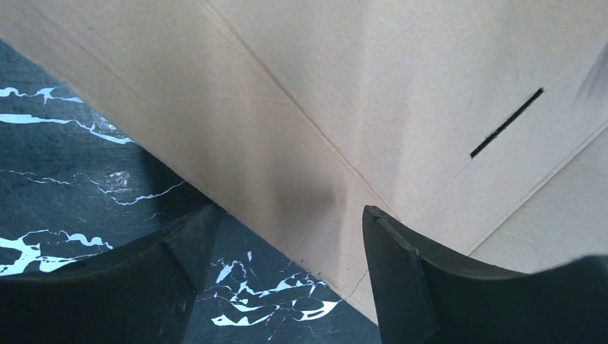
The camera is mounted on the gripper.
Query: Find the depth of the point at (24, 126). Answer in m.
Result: The image puts the point at (24, 126) at a depth of 0.123 metres.
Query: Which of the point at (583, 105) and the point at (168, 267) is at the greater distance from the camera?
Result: Checking the point at (583, 105) against the point at (168, 267), the farther from the camera turns out to be the point at (583, 105).
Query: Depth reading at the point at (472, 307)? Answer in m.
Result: The point at (472, 307) appears at a camera distance of 0.054 metres.
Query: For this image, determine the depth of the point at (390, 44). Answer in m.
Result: The distance between the lens and the point at (390, 44) is 0.155 metres.
